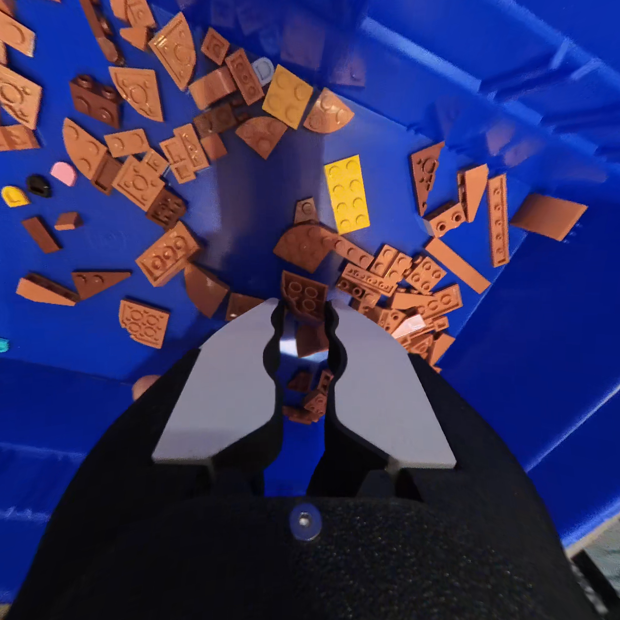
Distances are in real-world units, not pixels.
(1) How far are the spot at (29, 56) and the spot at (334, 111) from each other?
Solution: About 11.7 cm
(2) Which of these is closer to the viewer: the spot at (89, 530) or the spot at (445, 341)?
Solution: The spot at (89, 530)
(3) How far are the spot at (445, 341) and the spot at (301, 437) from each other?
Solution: About 11.4 cm
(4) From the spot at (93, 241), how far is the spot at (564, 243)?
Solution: About 22.9 cm
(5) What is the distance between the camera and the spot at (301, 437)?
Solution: About 19.4 cm
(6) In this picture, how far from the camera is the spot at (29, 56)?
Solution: About 11.0 cm
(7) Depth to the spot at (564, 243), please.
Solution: About 14.2 cm
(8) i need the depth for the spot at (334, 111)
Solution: About 12.5 cm
